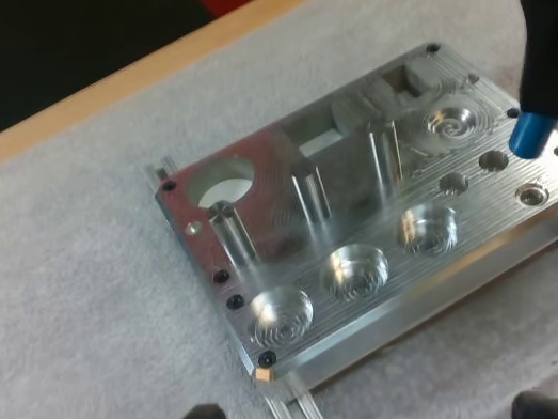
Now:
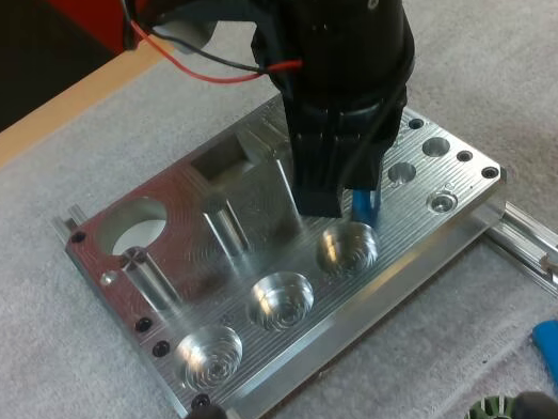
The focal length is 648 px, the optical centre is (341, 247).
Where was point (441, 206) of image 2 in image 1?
[530, 199]
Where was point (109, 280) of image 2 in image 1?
[193, 230]
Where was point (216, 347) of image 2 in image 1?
[287, 309]
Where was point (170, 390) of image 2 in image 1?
[239, 343]
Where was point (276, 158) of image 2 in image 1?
[370, 131]
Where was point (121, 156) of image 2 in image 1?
[214, 114]
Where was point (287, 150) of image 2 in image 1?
[379, 125]
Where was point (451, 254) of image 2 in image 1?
[533, 250]
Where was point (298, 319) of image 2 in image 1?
[370, 292]
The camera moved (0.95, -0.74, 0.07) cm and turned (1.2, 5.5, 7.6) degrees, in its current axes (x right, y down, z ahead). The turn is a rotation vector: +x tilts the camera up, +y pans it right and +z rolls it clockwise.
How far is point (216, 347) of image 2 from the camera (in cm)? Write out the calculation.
Same point in image 1: (287, 309)
Lens distortion: small
With the camera's turn undone = (287, 309) rotated by (-1.2, -5.5, -7.6) degrees = (233, 334)
Disparity in x = 233 − 216 = 17 px
Pixels from centre = 233 − 341 = -108 px
Depth = (focal length × move right − pixels from centre × move ahead) / disparity = (648 × 0.95 − (-108) × 0.07) / 17 = (615.6 − (-7.56)) / 17 = 623.16 / 17 = 36.7 cm
